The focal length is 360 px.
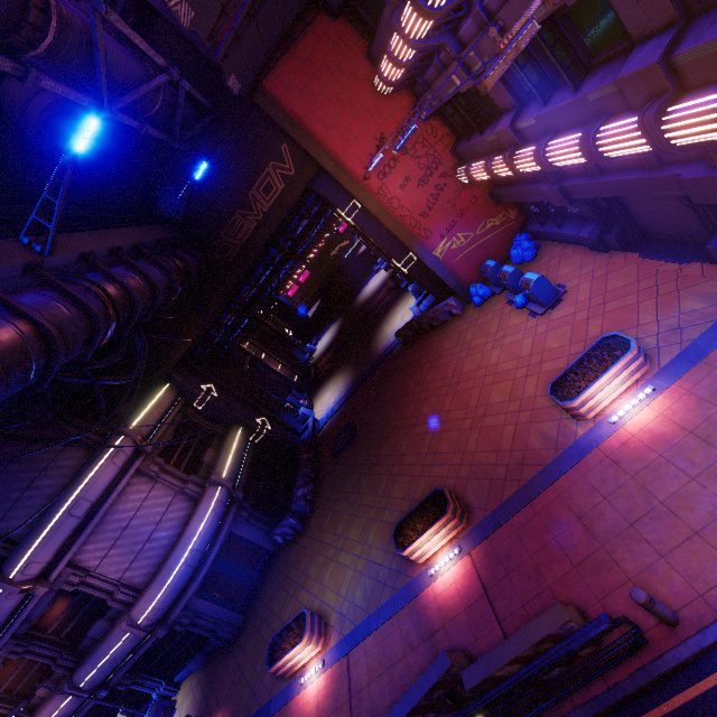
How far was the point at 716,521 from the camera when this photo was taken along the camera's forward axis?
6129 mm

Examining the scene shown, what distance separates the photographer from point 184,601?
1463cm

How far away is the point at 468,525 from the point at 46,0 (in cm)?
1468

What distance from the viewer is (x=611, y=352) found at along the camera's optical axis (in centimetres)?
875

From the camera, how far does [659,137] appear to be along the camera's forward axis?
20.4 ft

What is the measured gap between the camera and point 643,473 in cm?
741

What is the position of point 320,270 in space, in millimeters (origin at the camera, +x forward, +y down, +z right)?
(68125, -16712, -7132)

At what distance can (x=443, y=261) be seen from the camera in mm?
16703

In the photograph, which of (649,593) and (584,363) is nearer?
(649,593)

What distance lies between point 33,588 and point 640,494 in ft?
62.7

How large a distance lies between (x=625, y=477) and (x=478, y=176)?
11.2 meters

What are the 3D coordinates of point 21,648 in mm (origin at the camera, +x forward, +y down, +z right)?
(14875, 12016, -13969)

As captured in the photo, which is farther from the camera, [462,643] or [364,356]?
[364,356]

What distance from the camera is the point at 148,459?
52.9 feet

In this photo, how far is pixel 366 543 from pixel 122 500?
10157mm

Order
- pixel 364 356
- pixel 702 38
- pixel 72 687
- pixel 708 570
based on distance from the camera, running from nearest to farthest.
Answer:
pixel 702 38
pixel 708 570
pixel 72 687
pixel 364 356

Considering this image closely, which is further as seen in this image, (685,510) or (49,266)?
(49,266)

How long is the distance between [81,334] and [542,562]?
11.6m

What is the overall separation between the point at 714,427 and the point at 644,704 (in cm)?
492

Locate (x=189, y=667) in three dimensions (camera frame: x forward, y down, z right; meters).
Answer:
(16.77, 14.43, -7.89)

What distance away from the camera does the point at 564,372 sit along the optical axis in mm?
9469

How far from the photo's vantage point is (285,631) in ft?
40.1

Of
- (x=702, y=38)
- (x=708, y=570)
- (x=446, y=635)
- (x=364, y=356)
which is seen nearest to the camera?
(x=702, y=38)
